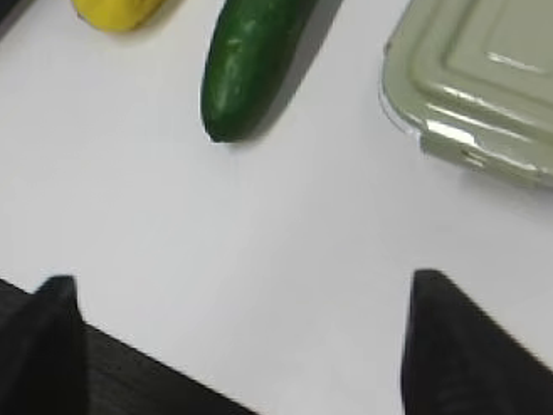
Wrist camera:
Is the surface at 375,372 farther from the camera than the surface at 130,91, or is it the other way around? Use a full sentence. Of the surface at 375,372 and the surface at 130,91, the camera is farther from the surface at 130,91.
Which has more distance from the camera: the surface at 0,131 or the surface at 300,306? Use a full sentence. Of the pair the surface at 300,306 and the surface at 0,131, the one farther out is the surface at 0,131.
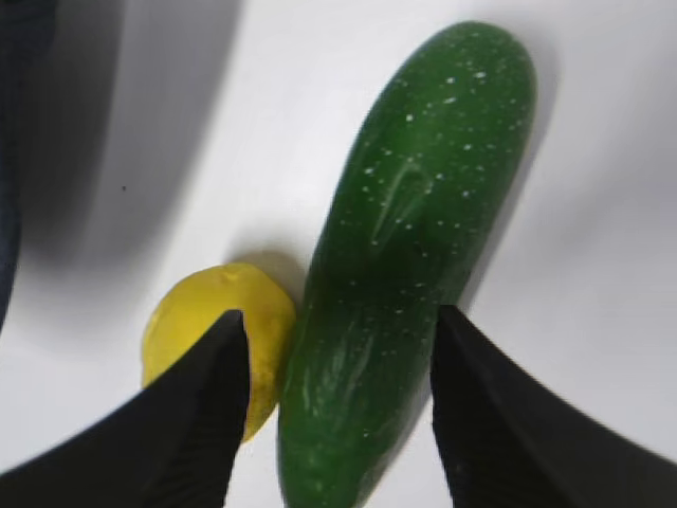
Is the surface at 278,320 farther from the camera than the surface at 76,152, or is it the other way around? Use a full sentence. Of the surface at 278,320 and the surface at 76,152, the camera is farther from the surface at 76,152.
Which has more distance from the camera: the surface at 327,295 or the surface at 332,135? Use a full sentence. Of the pair the surface at 332,135 and the surface at 327,295, the one farther out is the surface at 332,135.
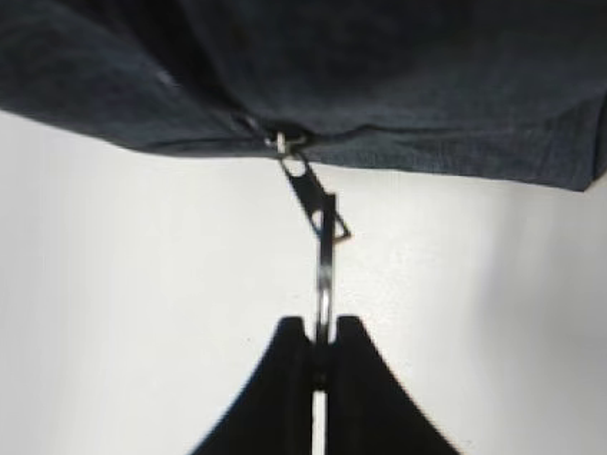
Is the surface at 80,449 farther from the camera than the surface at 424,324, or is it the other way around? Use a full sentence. Of the surface at 80,449 and the surface at 424,324, the camera is farther from the surface at 80,449.
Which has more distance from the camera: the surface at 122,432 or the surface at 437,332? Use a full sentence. Of the pair the surface at 437,332 and the surface at 122,432, the one farther out is the surface at 122,432.
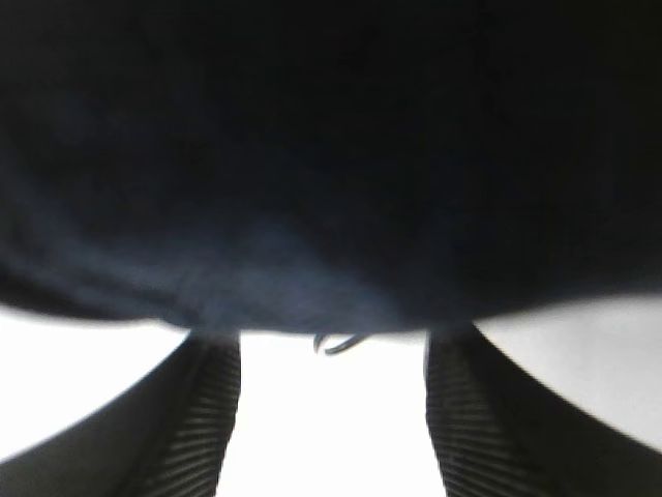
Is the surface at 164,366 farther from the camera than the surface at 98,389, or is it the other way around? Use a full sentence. Of the surface at 164,366 and the surface at 98,389, the camera is farther from the surface at 98,389.
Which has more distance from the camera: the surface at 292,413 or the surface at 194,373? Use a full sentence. Of the pair the surface at 194,373 and the surface at 292,413, the one farther out is the surface at 292,413.
